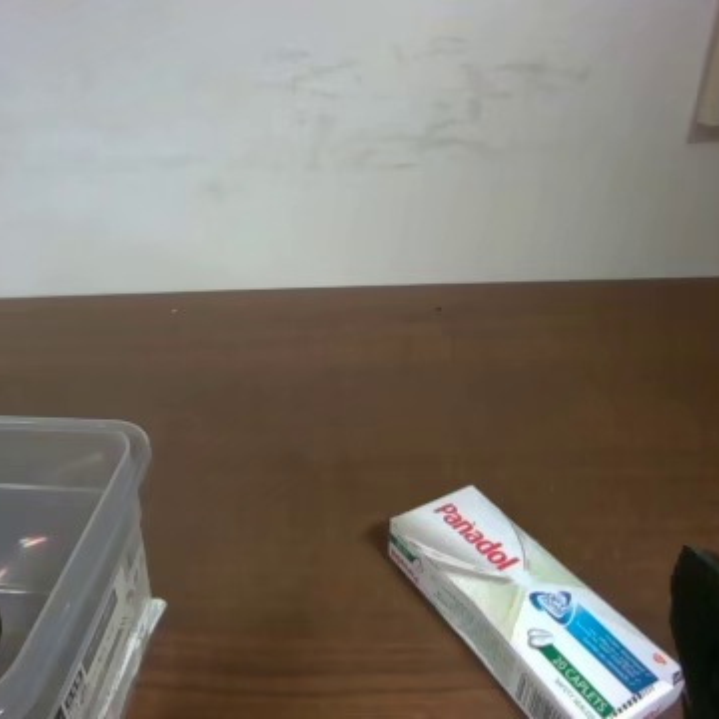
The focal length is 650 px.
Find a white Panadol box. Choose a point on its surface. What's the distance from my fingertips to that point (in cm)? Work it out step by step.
Where the fingertips would meet: at (306, 595), depth ≈ 9.5 cm
White Panadol box: at (578, 666), depth ≈ 23.5 cm
Forward = object depth − fingertip depth = 23.5 − 9.5 = 14.0 cm
Right of the fingertips ≈ 9.9 cm
Down from the fingertips ≈ 7.8 cm
Total distance = √(forward² + right² + down²) = √(14.0² + 9.9² + 7.8²) = 18.8 cm
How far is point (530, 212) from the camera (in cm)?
59.0
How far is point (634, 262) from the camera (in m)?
0.61
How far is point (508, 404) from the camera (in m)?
0.44
